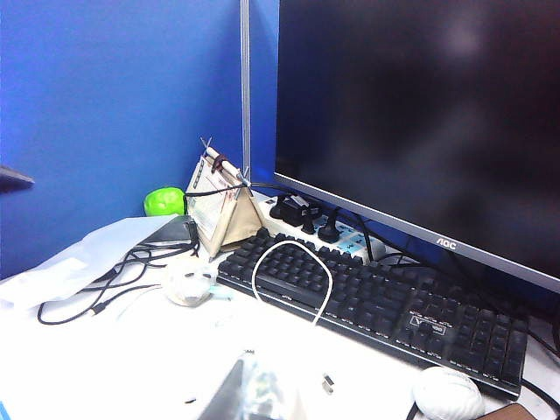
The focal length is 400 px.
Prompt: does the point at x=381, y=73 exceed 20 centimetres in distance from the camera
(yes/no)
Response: Yes

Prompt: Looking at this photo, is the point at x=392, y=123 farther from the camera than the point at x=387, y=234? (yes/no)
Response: No

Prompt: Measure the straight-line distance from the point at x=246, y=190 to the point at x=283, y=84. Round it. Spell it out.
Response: Eighteen centimetres

